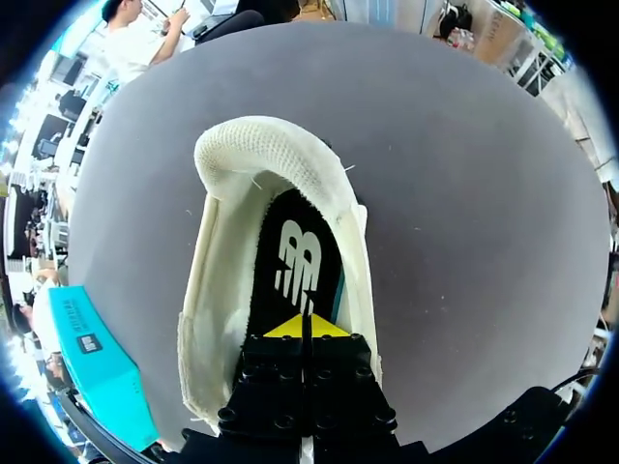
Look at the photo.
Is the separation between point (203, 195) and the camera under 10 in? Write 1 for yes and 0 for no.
1
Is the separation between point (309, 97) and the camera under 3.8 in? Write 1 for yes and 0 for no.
0
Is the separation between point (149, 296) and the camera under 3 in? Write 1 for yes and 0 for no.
0
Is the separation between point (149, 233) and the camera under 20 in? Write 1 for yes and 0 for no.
1
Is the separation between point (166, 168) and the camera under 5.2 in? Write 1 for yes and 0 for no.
0
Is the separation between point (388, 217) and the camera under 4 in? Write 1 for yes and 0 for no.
0
